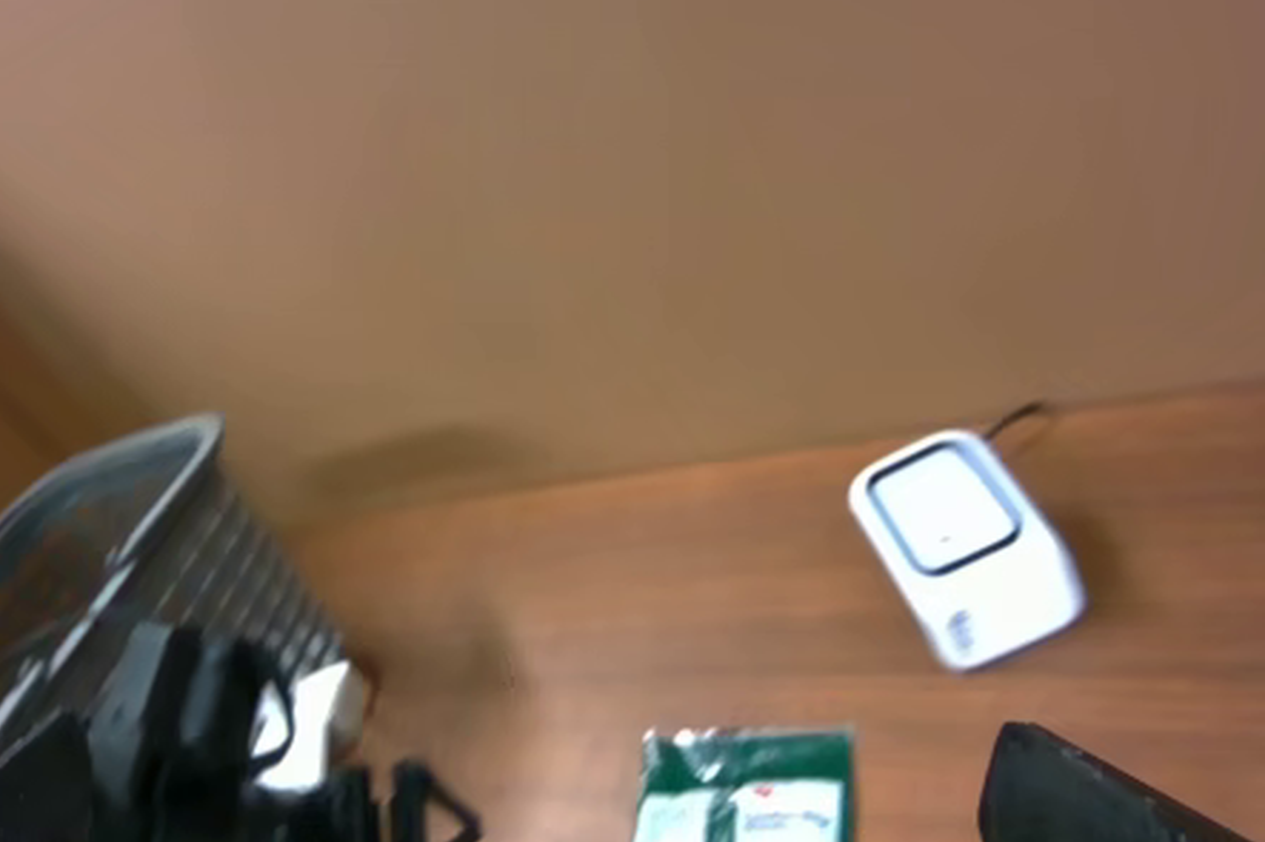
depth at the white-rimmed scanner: 55.9cm
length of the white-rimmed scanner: 13.9cm
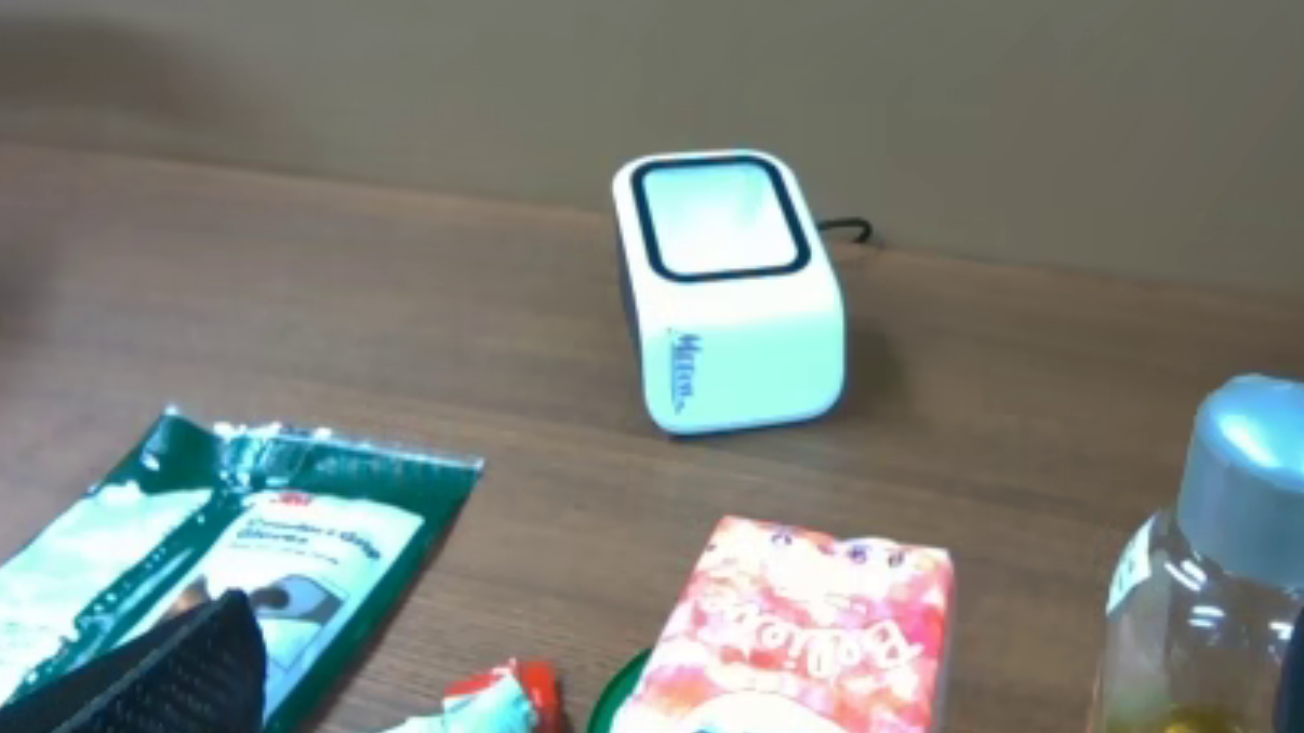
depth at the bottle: 17.6cm
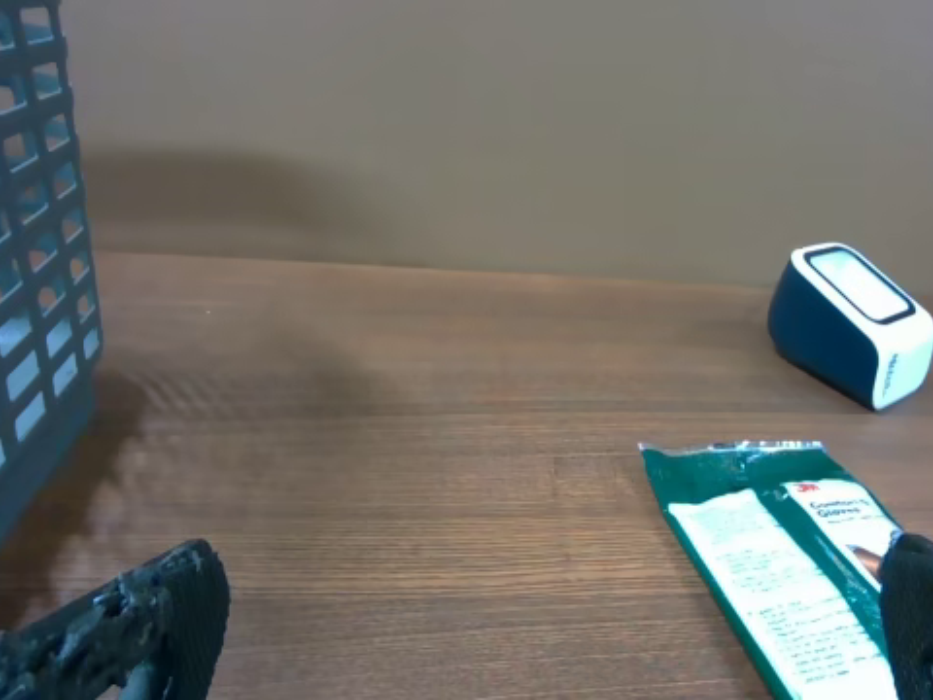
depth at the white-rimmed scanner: 46.5cm
